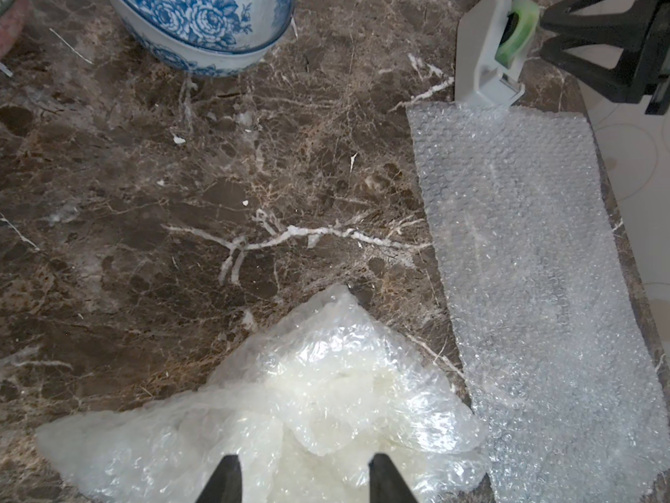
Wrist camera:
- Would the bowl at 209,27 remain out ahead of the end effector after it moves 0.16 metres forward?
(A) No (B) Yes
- (B) Yes
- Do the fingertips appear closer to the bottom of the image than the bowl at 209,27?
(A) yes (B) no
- (A) yes
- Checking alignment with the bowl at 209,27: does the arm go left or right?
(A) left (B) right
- (A) left
